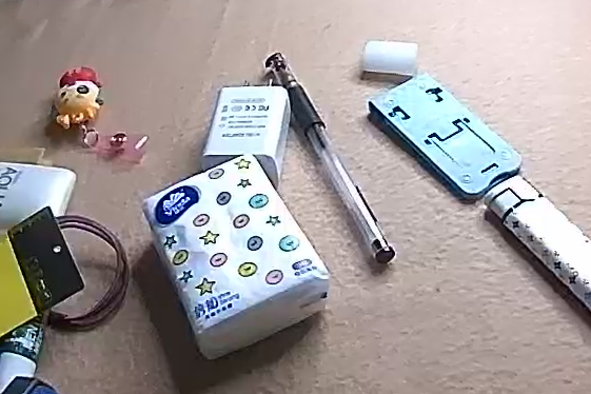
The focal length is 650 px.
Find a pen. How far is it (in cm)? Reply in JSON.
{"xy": [335, 165], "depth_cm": 30.2}
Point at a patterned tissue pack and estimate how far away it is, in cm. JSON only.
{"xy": [238, 254], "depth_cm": 24.5}
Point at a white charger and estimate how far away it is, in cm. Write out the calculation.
Location: (247, 120)
Edges: (210, 122), (288, 135)
Size in the image = √((288 - 210)² + (135 - 122)²) = 79 px
Real size ≈ 3.8 cm
Distance from the camera = focal length · real size / size in the image = 650 · 3.8 / 79 = 31.3 cm
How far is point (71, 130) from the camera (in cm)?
34.4
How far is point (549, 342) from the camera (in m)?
0.241
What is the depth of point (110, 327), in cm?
26.0
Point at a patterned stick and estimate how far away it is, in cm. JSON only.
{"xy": [563, 254], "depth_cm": 25.5}
